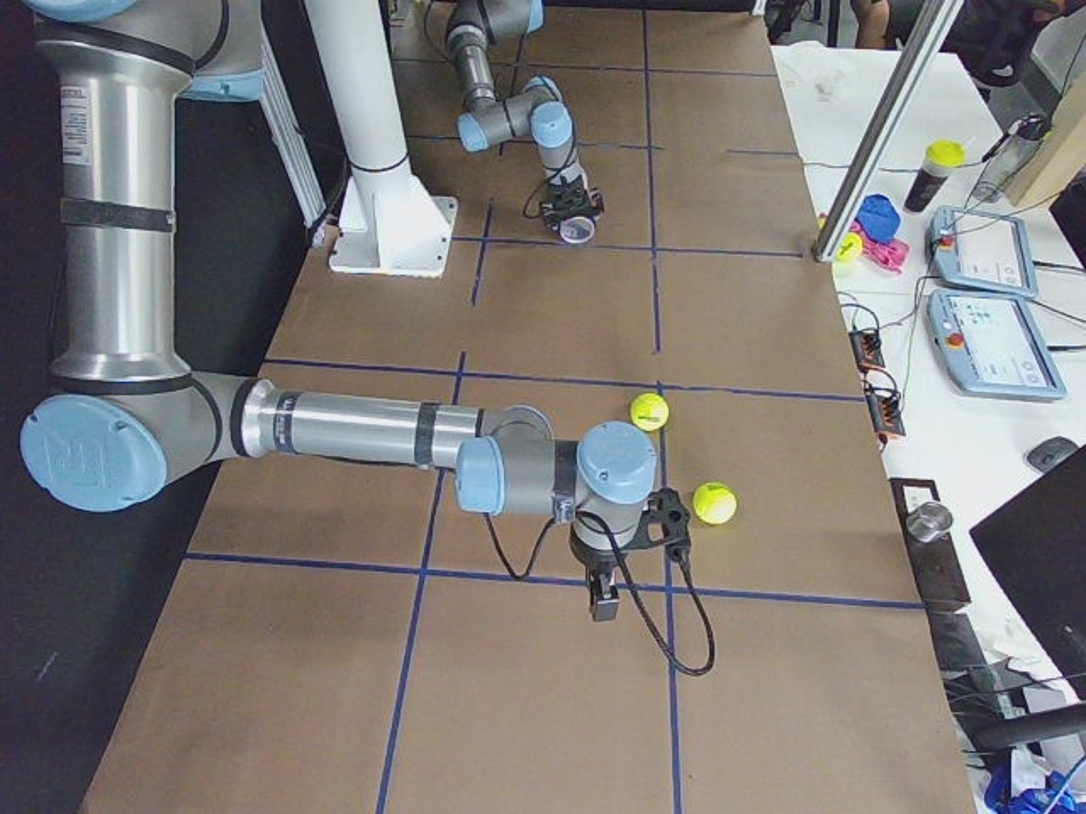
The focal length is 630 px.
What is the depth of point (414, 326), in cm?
132.8
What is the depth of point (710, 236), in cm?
149.4
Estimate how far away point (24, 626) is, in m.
0.82
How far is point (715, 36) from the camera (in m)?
2.06
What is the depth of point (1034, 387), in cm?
132.7
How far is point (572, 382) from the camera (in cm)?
124.0
